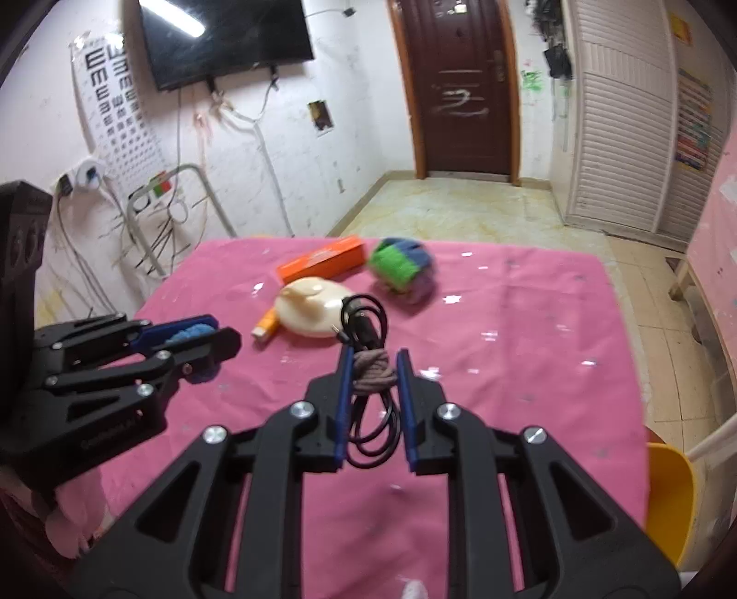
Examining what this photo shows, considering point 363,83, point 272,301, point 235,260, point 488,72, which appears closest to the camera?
point 272,301

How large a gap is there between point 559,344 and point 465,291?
0.096m

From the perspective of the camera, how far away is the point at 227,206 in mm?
995

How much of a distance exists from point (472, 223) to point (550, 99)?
3.986 feet

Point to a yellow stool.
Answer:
[668,498]

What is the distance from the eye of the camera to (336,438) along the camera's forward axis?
71 mm

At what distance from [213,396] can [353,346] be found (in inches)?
6.35

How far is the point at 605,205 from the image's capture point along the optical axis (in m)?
1.288

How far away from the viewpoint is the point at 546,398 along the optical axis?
155 mm

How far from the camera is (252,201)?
1120 millimetres

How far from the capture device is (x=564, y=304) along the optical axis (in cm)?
20.7

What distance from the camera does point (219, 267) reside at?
349mm

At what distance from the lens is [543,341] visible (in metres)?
0.187

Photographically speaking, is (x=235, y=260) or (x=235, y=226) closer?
(x=235, y=260)

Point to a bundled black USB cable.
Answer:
(369, 323)

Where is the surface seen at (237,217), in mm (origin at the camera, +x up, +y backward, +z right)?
(303, -1062, -565)

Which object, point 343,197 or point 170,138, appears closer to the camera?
point 170,138

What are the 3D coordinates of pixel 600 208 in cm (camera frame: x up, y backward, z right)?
(52.3, -131.4, 143.9)

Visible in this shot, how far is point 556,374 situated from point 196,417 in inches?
11.01

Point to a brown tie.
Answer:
(373, 371)
